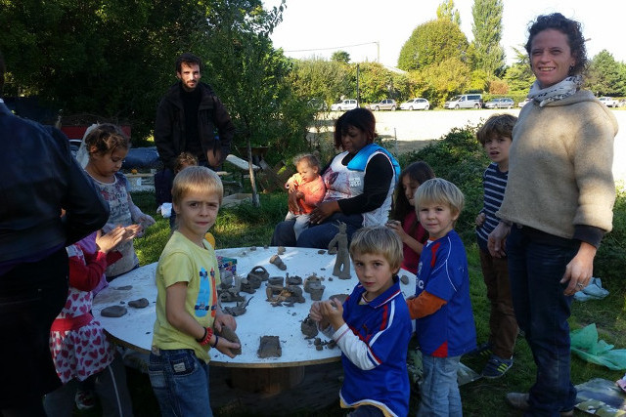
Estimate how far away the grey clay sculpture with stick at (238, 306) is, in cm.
269.9
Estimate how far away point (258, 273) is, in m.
3.234
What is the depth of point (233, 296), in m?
2.861
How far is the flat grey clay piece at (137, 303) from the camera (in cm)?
277.3
